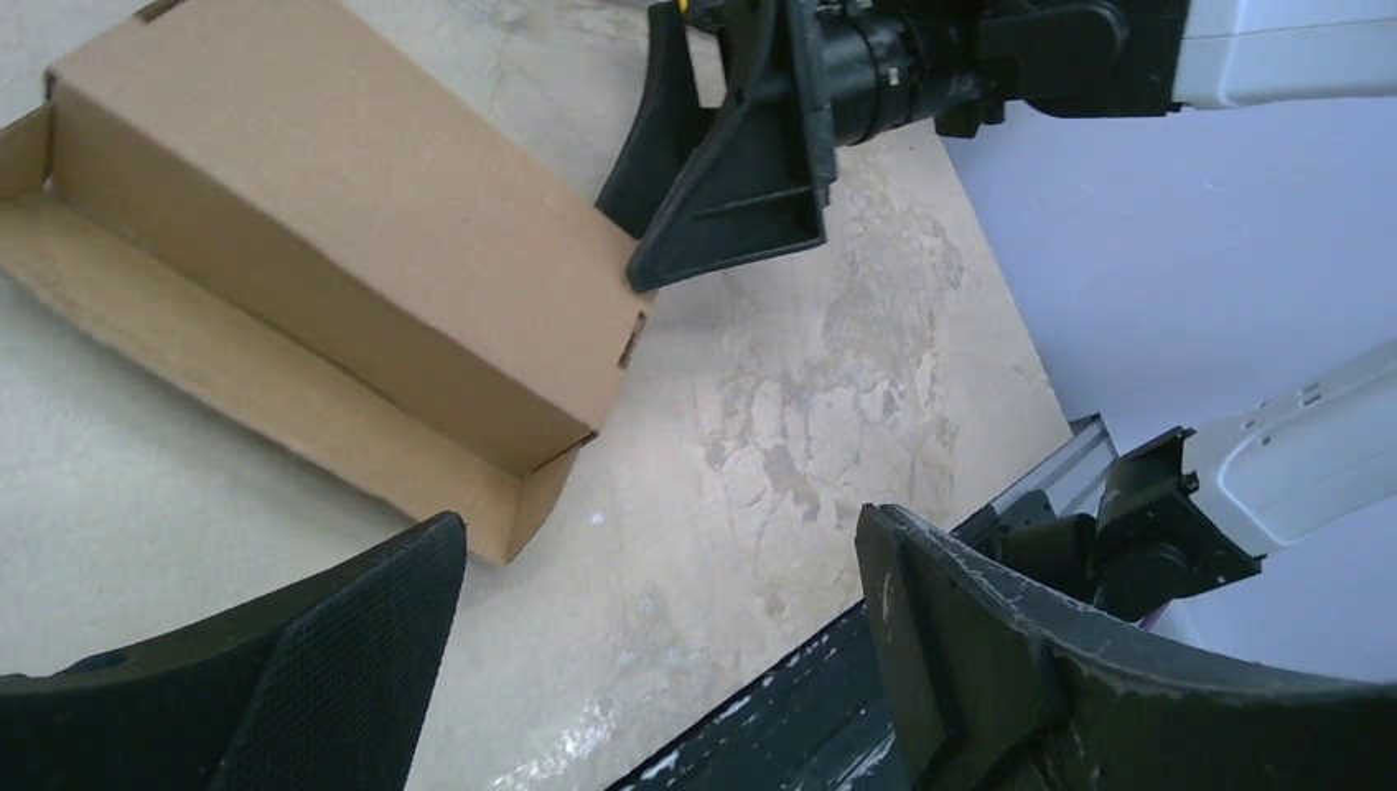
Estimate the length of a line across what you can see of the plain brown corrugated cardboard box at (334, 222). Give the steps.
Real span ≈ 13.6 cm
Opposite edges: (220, 411), (424, 74)
Span in pixels = √((424 - 220)² + (411 - 74)²) = 394 px
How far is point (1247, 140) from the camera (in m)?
0.574
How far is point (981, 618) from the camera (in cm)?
9.6
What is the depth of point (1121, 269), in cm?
65.8
